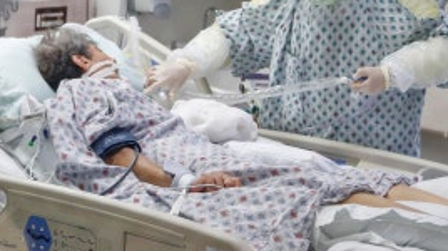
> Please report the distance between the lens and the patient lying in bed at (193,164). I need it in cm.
Approx. 381.3 centimetres
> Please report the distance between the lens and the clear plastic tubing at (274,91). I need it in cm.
Approx. 412.0 centimetres
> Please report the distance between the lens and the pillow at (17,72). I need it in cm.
Approx. 413.4 centimetres
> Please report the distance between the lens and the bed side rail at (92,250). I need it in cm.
Approx. 339.9 centimetres
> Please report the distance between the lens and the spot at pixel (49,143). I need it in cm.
Approx. 389.1 centimetres
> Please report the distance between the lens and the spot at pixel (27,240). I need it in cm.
Approx. 349.1 centimetres
